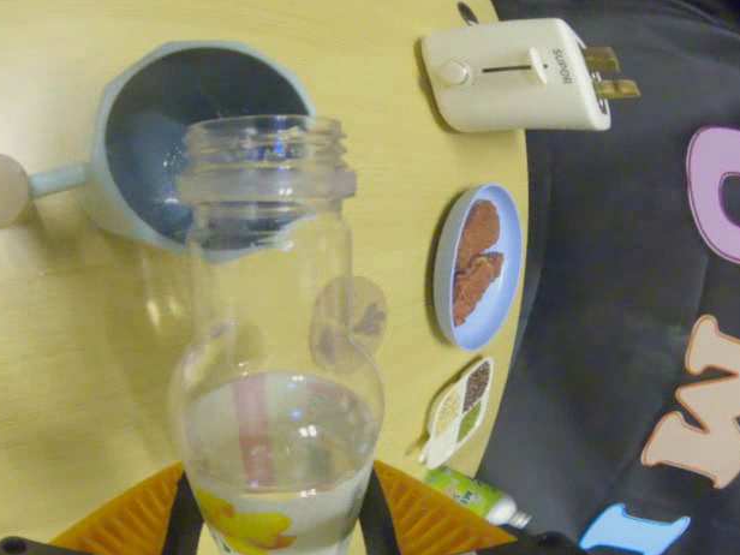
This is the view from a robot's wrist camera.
distance camera point <222, 314>
Answer in cm.
approximately 8.4 cm
What's the spatial distance between point <346, 113> and point <513, 54>? Answer in cm.
approximately 17.6 cm
Depth-wise, which is further back, point <5, 166> or point <442, 224>?
point <442, 224>
What is the Euclidean distance between point <222, 314> and point <201, 374>? Answer in cm.
approximately 2.0 cm
Which sits closer to the camera, point <346, 113> or point <201, 374>, in this frame?
point <201, 374>
What's the camera's distance to point <166, 422>? Answer in cm.
approximately 22.3 cm
